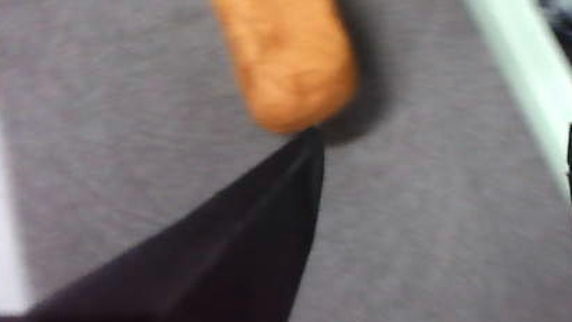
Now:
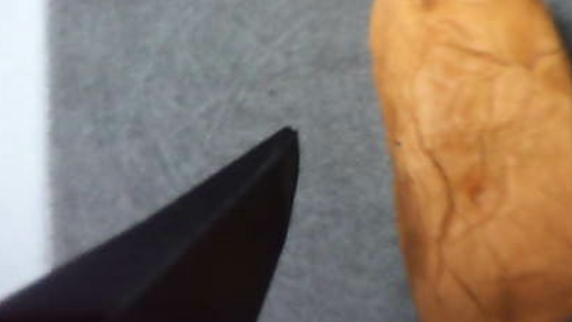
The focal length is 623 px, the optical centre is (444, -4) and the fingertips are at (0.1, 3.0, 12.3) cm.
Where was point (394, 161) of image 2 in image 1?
[228, 34]
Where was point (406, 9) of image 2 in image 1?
out of view
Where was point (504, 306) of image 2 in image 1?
[296, 88]
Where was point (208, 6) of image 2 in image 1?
out of view
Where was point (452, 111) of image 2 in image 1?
[257, 1]
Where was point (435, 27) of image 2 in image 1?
out of view
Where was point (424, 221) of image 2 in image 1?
[249, 56]
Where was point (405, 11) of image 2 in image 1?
out of view
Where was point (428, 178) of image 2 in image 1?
[248, 34]
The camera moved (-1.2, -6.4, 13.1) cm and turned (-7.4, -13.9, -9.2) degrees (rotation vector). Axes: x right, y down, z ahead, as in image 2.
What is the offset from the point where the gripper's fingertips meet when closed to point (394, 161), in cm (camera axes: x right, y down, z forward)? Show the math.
Match in image 1: (228, 34)
Lens distortion: small
Corrected for the turn = (228, 34) rotated by (7.4, 13.9, 9.2) degrees = (389, -68)
Parallax in y = -68 - 161 = -229 px
Pixels from centre = -68 - (-4) = -64 px
Depth = (focal length * move down - pixels from centre * move ahead) / parallax = (623 * (-6.4) - (-64) * 13.1) / (-229) = (-3987.2 - (-838.4)) / (-229) = -3148.8 / (-229) = 13.8 cm
Right of the camera = (x - centre x) * depth / focal length = (394 - 444) * 13.8 / 623 = -1.1 cm
Down from the camera = (y - centre y) * depth / focal length = (161 - (-4)) * 13.8 / 623 = 3.7 cm
From the fingertips = (right, down, depth) - fingertips = (-1.1, 3.7, 13.8) - (0.1, 3.0, 12.3) = (-1.2, 0.7, 1.5) cm
Would the fingertips close on that exact spot? maybe
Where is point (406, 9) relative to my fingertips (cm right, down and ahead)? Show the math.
Match in image 1: out of view, so can't triangulate
Depth: about 15.4 cm
Right of the camera = (x - centre x) * depth / focal length = (406 - 444) * 15.4 / 623 = -0.9 cm
Down from the camera = (y - centre y) * depth / focal length = (9 - (-4)) * 15.4 / 623 = 0.3 cm
From the fingertips = (right, down, depth) - fingertips = (-0.9, 0.3, 15.4) - (0.1, 3.0, 12.3) = (-1.0, -2.7, 3.1) cm
Would the fingertips close on that exact spot? no
